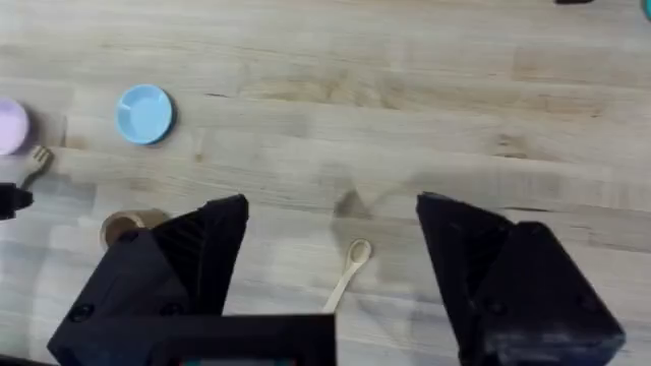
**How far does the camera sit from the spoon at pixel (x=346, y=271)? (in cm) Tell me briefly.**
44.9cm, roughly.

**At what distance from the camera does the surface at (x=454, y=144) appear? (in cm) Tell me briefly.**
44.4cm, roughly.

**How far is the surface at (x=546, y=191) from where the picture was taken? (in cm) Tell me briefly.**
Close to 42.7cm.

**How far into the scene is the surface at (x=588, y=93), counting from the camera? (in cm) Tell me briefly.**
Approximately 42.9cm.

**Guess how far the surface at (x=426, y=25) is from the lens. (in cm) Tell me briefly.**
Around 45.7cm.

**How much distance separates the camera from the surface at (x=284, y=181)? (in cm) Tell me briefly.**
About 46.7cm from the camera.

